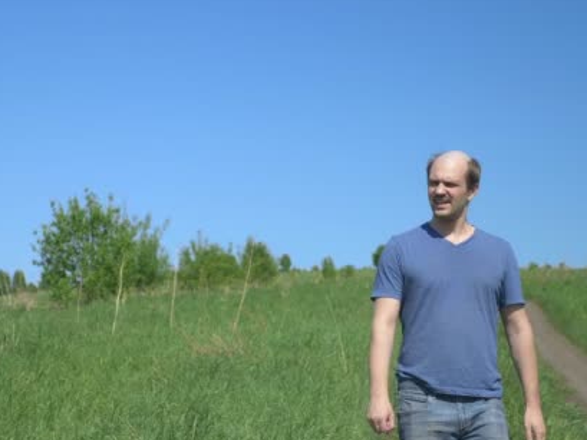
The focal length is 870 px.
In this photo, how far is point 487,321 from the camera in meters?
4.53

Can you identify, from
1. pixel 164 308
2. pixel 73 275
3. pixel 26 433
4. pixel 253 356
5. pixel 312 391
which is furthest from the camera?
pixel 73 275

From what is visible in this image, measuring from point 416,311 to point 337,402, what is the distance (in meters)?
5.16

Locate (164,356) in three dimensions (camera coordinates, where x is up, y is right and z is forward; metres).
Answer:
(-1.84, -1.74, 11.70)

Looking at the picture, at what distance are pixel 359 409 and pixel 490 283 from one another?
5.08 metres

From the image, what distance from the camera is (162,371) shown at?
418 inches

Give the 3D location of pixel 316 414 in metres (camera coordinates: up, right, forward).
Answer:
(-1.91, 0.22, 8.52)

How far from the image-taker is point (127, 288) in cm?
3792

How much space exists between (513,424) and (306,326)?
725 cm

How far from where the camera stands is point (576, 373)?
58.6ft

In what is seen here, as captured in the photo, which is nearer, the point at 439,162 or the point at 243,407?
the point at 439,162

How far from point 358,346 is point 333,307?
37.4ft

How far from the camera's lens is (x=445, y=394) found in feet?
14.3

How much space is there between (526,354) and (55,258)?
3704cm

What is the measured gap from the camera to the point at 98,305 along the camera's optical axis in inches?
926

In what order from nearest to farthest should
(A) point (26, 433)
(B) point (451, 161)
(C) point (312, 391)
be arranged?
(B) point (451, 161), (A) point (26, 433), (C) point (312, 391)

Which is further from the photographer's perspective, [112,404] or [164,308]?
[164,308]

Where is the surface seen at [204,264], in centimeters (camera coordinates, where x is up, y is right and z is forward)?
(-255, -511, 4977)

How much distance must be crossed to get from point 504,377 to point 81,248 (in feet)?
93.8

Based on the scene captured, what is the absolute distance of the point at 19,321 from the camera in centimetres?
1686

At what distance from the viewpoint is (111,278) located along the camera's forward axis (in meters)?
37.9

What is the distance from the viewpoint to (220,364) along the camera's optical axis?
11.0 metres

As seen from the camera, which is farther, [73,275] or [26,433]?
[73,275]
